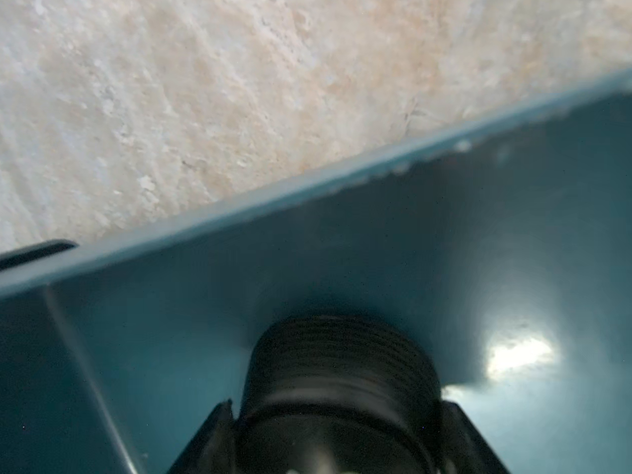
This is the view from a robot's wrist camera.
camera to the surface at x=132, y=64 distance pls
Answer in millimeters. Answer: Somewhere near 111mm.
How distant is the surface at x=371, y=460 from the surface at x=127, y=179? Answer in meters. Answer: About 0.110m.
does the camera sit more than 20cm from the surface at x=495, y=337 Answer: no
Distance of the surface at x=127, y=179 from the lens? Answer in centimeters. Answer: Depth: 12.2cm.
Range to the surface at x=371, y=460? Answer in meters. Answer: 0.079m or so.
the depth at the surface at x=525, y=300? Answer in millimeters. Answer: It's about 93mm away.
